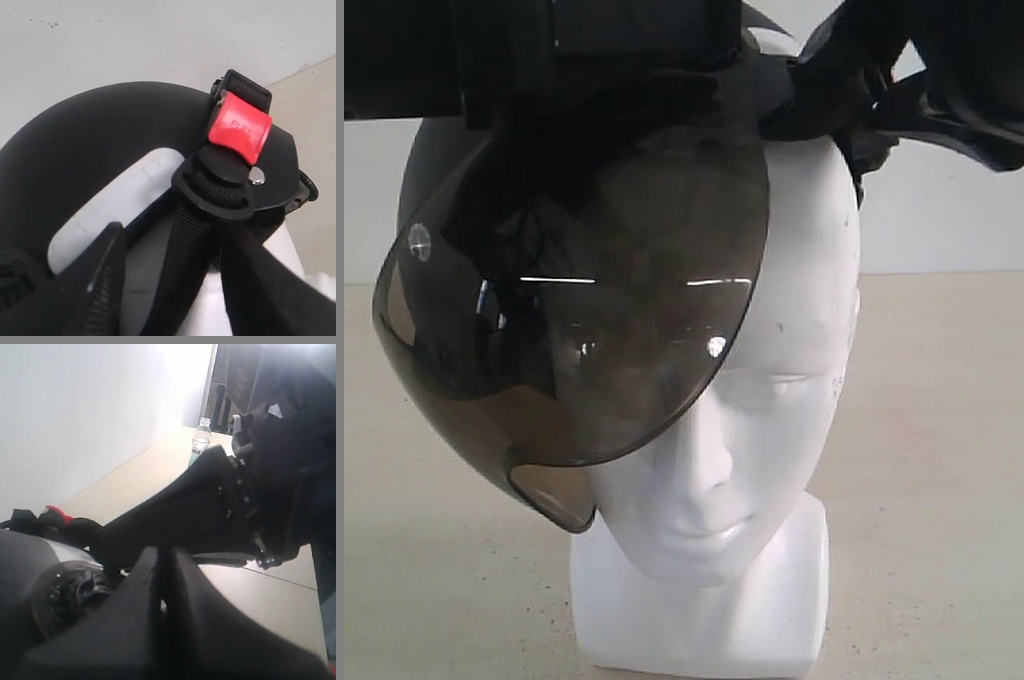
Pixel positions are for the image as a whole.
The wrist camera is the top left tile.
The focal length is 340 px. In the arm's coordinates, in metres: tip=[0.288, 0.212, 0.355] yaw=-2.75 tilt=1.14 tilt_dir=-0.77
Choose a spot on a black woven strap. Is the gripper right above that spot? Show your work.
Black woven strap: at (184, 273)
Going straight down, the gripper lands at: (174, 245)
Gap right in the picture: about 0.004 m
Gap up in the picture: about -0.010 m
Picture right, in the arm's axes = (cos(yaw), sin(yaw)) = (cos(-2.75), sin(-2.75)) = (-0.924, -0.382)
Picture up, in the arm's axes = (-sin(yaw), cos(yaw)) = (0.382, -0.924)
Move = gap right * picture right + gap up * picture up = 0.004 * (-0.924, -0.382) + (-0.010) * (0.382, -0.924) = (-0.008, 0.008) m
New position = tip + move = (0.288, 0.212) + (-0.008, 0.008) = (0.280, 0.220) m
Distance to move = sqrt((-0.008)^2 + 0.008^2) = 0.011 m
Lined up (within 0.02 m)? 0.011 < 0.02, so yes
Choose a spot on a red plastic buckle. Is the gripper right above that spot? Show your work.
Red plastic buckle: at (238, 130)
Going straight down, the gripper lands at: (174, 245)
Gap right in the picture: about 0.025 m
Gap up in the picture: about 0.045 m
Picture right, in the arm's axes = (cos(yaw), sin(yaw)) = (cos(-2.75), sin(-2.75)) = (-0.924, -0.382)
Picture up, in the arm's axes = (-sin(yaw), cos(yaw)) = (0.382, -0.924)
Move = gap right * picture right + gap up * picture up = 0.025 * (-0.924, -0.382) + 0.045 * (0.382, -0.924) = (-0.006, -0.051) m
New position = tip + move = (0.288, 0.212) + (-0.006, -0.051) = (0.282, 0.161) m
Distance to move = sqrt((-0.006)^2 + (-0.051)^2) = 0.051 m
Lined up (within 0.02 m)? 0.051 >= 0.02, so no
